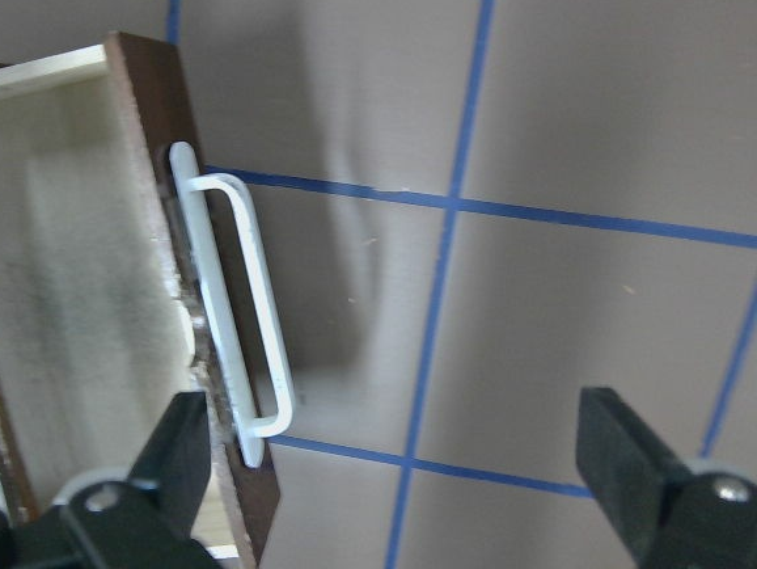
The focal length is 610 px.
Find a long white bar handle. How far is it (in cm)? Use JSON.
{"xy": [252, 428], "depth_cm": 36.5}
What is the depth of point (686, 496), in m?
0.101
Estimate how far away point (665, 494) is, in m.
0.107
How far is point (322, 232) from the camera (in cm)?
50.9
